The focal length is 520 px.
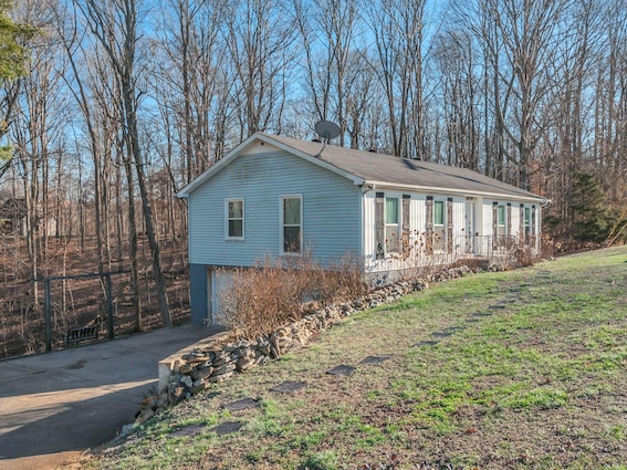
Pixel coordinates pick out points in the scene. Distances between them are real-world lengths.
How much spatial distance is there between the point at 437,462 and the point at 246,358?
13.2ft

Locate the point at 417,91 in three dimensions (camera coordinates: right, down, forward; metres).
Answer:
(6.21, -8.59, 30.88)

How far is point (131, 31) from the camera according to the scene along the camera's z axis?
18.1m

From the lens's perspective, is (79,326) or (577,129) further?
(577,129)

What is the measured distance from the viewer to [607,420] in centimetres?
399

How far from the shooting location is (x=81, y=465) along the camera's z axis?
5.65m

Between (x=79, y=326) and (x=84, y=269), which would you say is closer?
(x=79, y=326)

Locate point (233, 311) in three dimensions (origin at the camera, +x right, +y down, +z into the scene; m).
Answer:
(-1.36, 1.30, 8.86)

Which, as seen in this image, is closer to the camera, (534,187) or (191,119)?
(191,119)

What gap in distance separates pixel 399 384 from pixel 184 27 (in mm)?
22893

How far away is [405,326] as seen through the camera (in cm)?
835

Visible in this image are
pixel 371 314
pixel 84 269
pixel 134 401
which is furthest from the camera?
pixel 84 269

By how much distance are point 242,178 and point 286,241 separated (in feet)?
8.62

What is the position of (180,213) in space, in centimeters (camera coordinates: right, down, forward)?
(-799, -127, 3138)

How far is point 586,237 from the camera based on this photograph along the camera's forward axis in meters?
23.5

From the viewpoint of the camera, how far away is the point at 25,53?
44.9 ft

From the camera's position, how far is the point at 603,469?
338 cm

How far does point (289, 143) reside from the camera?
14.8 m

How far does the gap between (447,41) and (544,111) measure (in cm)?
800

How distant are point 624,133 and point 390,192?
1007 inches

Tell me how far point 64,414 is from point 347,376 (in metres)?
4.41

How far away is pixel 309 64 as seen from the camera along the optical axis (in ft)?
100

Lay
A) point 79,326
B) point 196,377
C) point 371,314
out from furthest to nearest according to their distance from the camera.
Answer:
point 79,326
point 371,314
point 196,377
